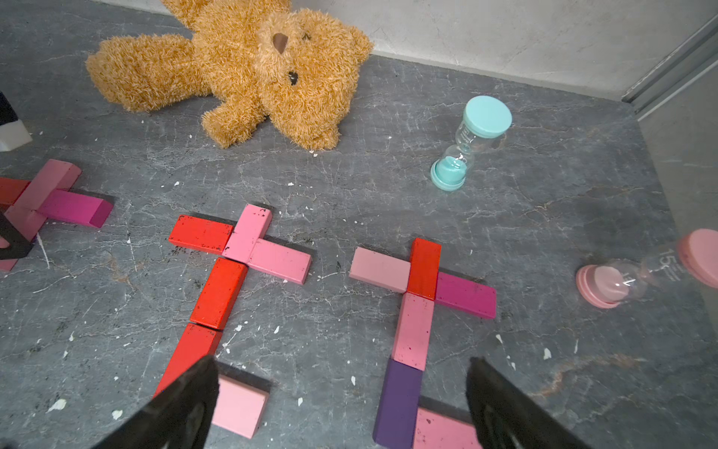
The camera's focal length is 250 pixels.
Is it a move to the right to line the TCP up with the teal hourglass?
Yep
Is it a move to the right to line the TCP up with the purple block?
Yep
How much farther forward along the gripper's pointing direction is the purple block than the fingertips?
Approx. 6.7 centimetres
